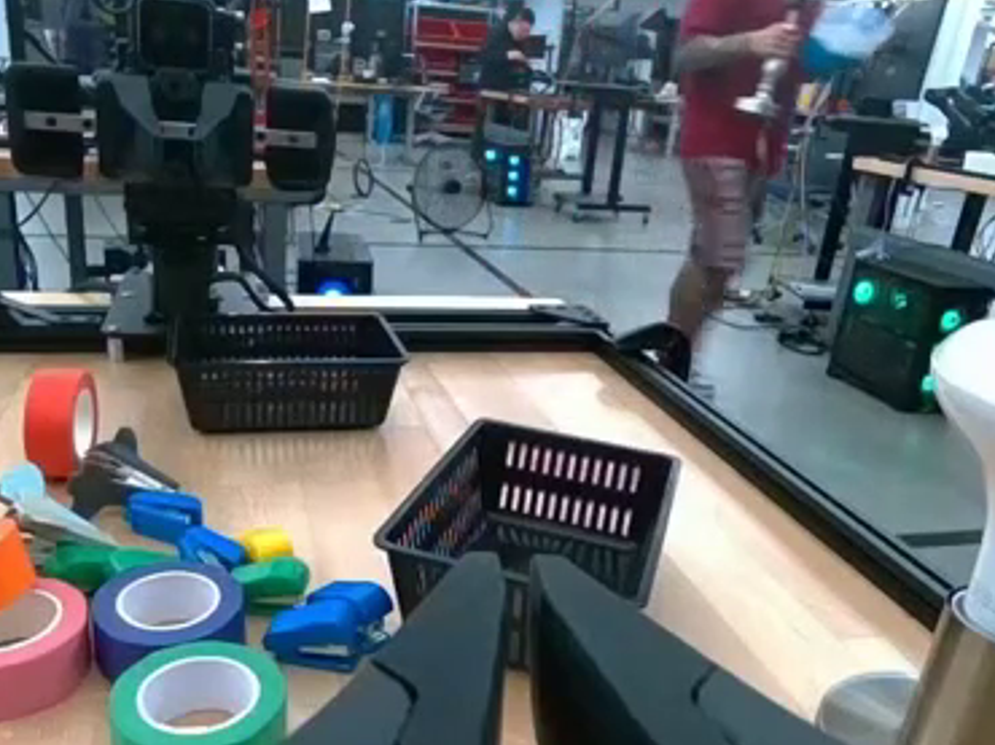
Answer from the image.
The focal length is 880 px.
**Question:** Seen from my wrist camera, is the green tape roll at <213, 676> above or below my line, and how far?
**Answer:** Down by 0.136 m

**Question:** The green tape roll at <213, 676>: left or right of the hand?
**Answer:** Left

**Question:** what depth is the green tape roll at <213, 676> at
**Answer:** About 0.322 m

